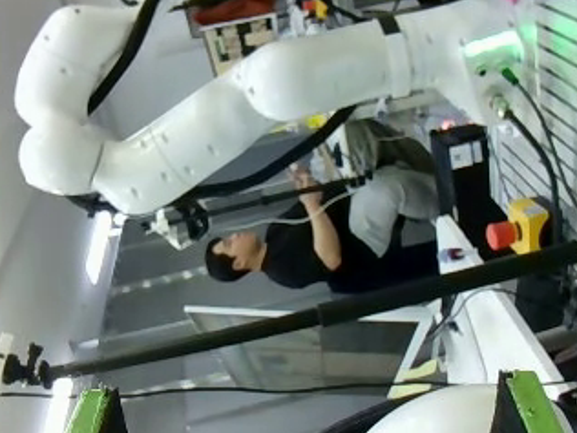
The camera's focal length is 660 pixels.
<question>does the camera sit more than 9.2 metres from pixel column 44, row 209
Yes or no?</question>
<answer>No</answer>
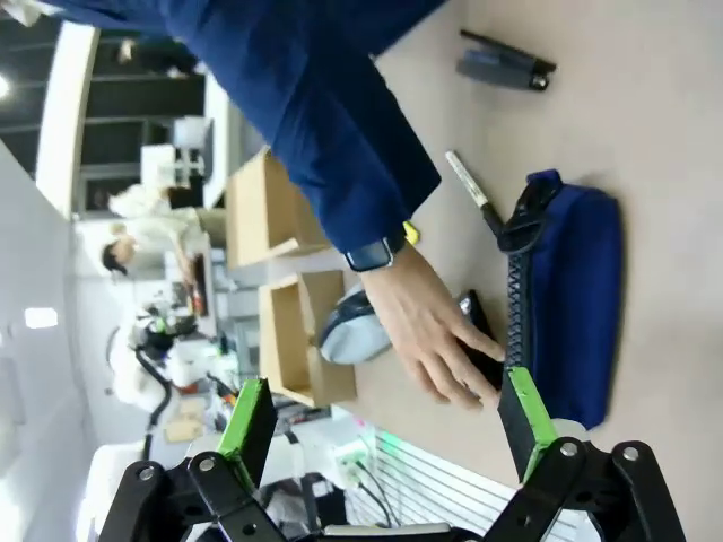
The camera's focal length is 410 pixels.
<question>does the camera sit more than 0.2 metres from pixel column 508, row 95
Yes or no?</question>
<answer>Yes</answer>
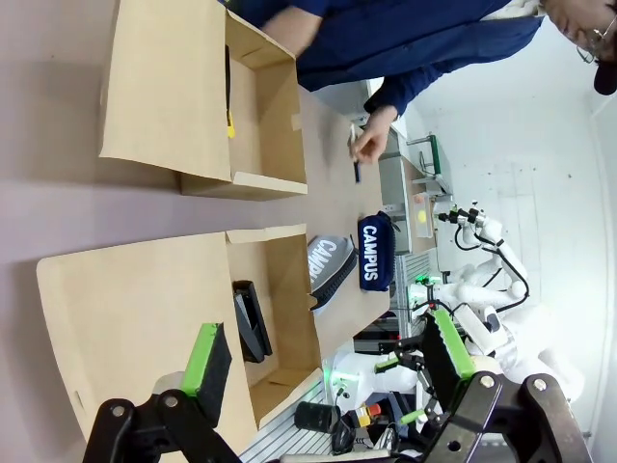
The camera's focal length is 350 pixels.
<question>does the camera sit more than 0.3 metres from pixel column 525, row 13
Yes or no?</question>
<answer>Yes</answer>
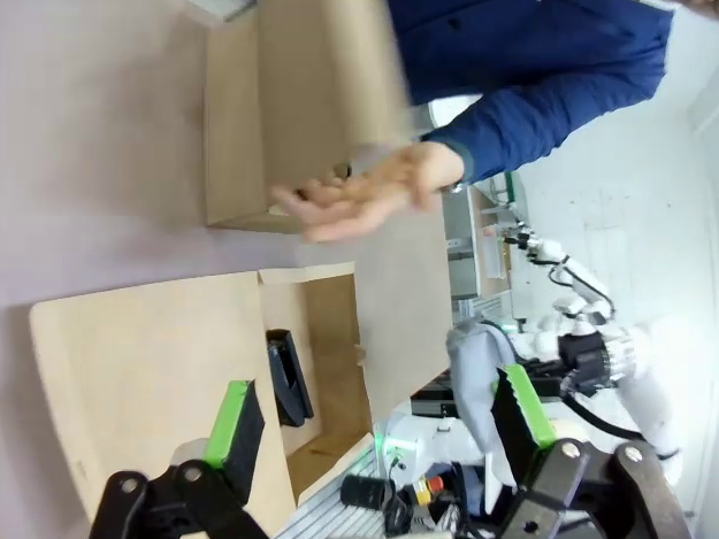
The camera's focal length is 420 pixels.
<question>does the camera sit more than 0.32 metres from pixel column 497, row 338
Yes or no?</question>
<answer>Yes</answer>
